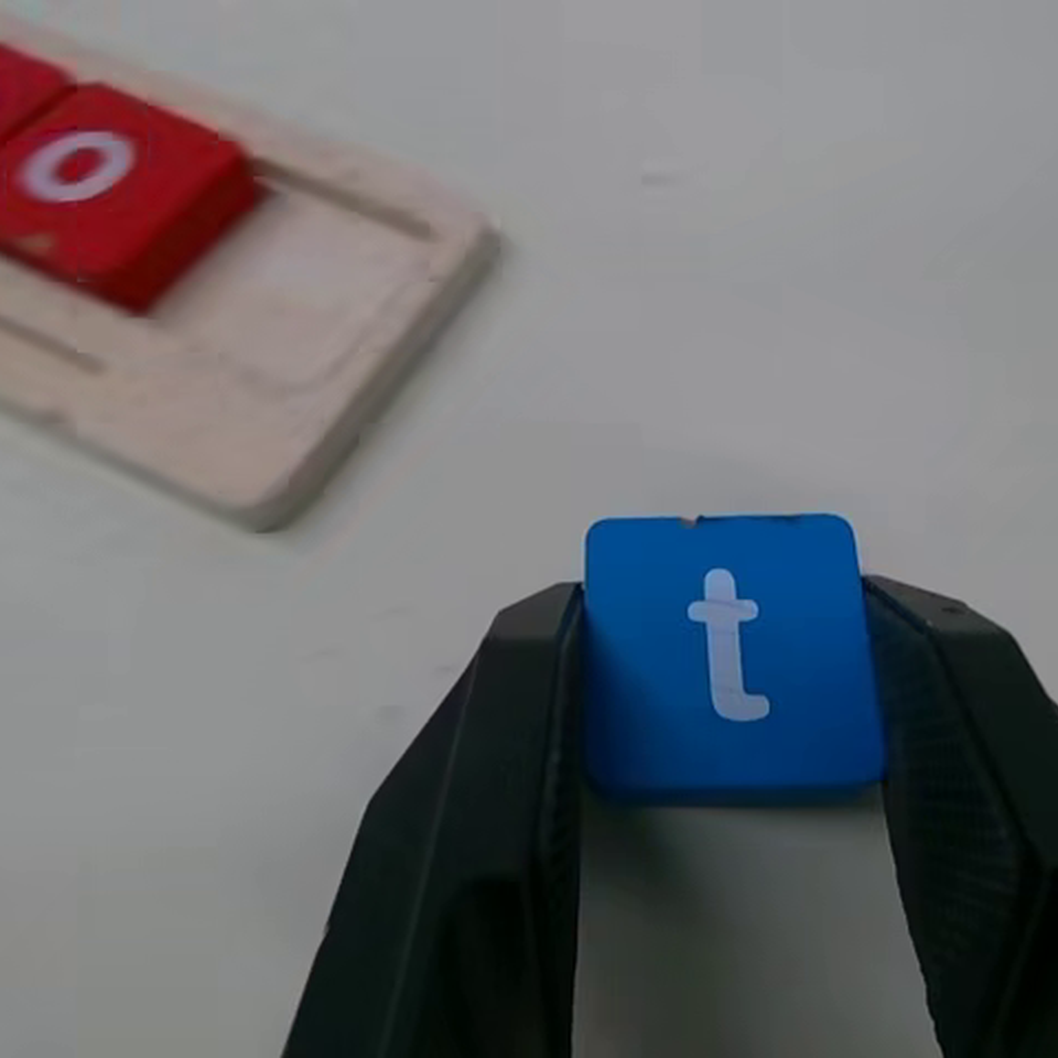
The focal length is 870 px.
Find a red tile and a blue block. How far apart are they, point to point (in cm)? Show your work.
Red tile: pixel (115, 188), depth ≈ 12.2 cm
Blue block: pixel (726, 655), depth ≈ 9.1 cm
Difference across the image ≈ 10.3 cm
Depth difference = 12.2 - 9.1 = 3.1 cm
Total distance = √(difference across the image² + depth difference²) = √(10.3² + 3.1²) = 10.8 cm
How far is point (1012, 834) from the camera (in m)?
0.061
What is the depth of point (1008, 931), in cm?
6.2
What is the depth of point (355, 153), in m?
0.133
